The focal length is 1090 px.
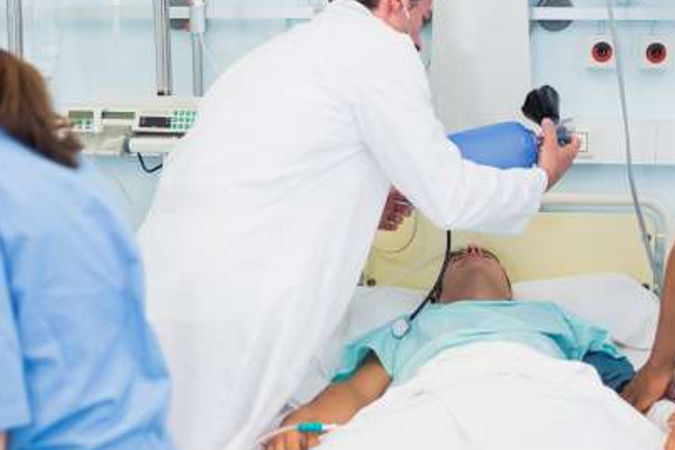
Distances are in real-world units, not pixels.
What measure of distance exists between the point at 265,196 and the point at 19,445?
79cm

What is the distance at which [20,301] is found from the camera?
3.73ft

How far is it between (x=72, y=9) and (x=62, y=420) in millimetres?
1987

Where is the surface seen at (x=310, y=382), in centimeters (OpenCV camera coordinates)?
(-6, 34, 240)

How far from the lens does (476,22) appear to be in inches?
105

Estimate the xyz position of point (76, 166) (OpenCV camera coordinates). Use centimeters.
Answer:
(-29, -7, 122)

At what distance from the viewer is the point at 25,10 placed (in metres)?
2.95

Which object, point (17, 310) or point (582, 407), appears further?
point (582, 407)

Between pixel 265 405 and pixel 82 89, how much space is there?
147 centimetres

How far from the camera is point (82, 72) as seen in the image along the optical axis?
303cm

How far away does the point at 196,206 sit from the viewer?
6.21 ft

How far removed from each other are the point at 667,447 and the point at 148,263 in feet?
3.00

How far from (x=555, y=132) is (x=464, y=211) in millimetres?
375

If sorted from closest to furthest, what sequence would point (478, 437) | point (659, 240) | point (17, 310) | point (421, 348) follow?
point (17, 310), point (478, 437), point (421, 348), point (659, 240)

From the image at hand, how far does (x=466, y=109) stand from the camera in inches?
106

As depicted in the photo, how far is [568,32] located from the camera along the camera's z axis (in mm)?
2845

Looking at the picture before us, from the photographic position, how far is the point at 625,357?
2.35m

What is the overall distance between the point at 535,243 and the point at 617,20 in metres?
0.61

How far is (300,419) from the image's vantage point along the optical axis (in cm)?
206

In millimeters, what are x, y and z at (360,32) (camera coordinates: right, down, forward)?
(43, -355, 2007)

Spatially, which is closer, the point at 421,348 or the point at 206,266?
the point at 206,266

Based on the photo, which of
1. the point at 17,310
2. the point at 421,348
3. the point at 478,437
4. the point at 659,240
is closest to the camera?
the point at 17,310

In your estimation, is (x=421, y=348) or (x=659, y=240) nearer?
(x=421, y=348)
